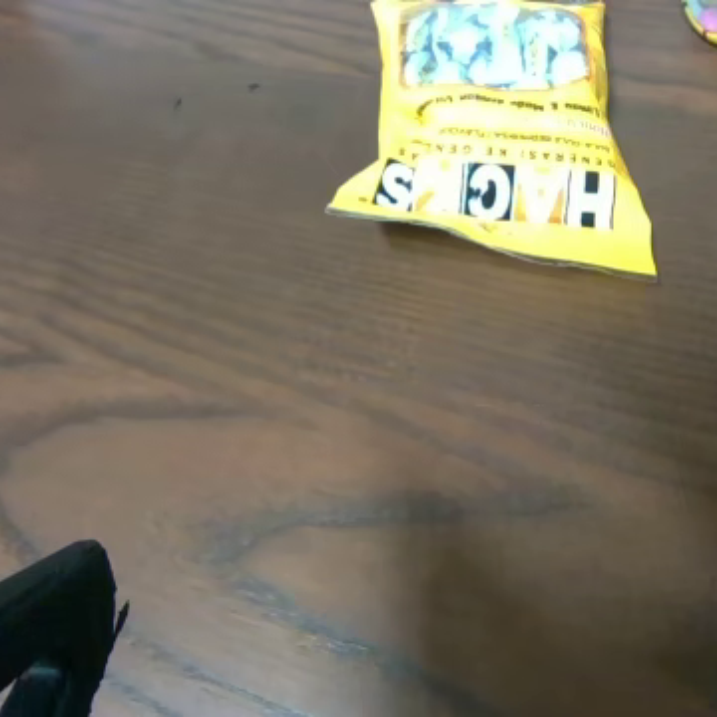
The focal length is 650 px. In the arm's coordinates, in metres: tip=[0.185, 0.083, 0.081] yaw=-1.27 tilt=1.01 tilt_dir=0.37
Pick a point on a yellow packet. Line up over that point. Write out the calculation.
Yellow packet: at (498, 168)
Spot straight below the gripper: (455, 675)
Offset right in the picture: about 0.021 m
Offset up in the picture: about 0.158 m
Picture right, in the arm's axes = (cos(yaw), sin(yaw)) = (cos(-1.27), sin(-1.27)) = (0.296, -0.955)
Picture up, in the arm's axes = (-sin(yaw), cos(yaw)) = (0.955, 0.296)
Move = offset right * picture right + offset up * picture up = 0.021 * (0.296, -0.955) + 0.158 * (0.955, 0.296) = (0.157, 0.027) m
Goal = tip + move = (0.185, 0.083) + (0.157, 0.027) = (0.342, 0.110) m
Length of the move = sqrt(0.157^2 + 0.027^2) = 0.159 m
Already lined up (within 0.02 m)? 0.159 >= 0.02, so no
